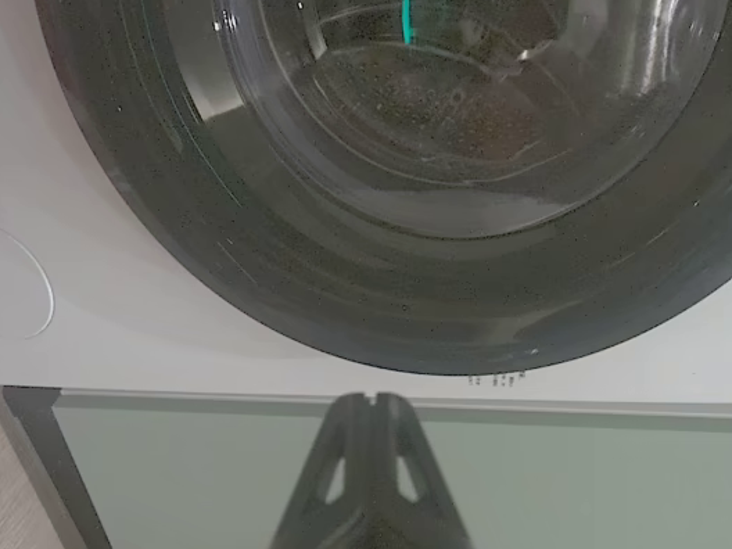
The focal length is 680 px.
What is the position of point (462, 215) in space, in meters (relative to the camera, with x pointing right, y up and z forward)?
(0.069, 0.041, 0.494)

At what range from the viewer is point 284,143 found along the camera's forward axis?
501 millimetres

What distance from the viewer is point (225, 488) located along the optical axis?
684mm

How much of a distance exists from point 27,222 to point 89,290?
69 millimetres

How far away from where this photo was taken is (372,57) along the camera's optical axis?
1.604 feet

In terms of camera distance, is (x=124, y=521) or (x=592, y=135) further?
(x=124, y=521)

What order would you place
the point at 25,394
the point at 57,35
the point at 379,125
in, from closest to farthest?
the point at 57,35 → the point at 379,125 → the point at 25,394

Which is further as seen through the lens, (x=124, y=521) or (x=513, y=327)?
(x=124, y=521)

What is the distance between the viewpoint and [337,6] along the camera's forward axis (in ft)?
1.578

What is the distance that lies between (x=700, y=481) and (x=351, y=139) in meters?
0.433

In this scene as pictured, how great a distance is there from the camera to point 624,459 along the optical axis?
589 millimetres

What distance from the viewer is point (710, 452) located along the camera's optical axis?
572mm

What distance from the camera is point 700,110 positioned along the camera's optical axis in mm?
425

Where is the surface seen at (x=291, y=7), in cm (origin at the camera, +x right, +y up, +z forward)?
(-4.8, 17.5, 48.1)

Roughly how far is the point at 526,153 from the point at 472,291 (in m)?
0.101

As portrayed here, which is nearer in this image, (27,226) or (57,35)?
(57,35)

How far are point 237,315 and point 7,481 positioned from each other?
0.389m

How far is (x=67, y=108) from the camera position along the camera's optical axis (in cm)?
50.6

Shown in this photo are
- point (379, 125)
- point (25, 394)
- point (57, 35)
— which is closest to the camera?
point (57, 35)

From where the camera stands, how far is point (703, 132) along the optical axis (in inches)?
16.73

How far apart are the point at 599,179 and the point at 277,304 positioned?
0.239 m

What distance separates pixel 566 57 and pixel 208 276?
0.282 meters

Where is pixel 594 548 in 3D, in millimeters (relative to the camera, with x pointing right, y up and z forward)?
(233, -277, 649)
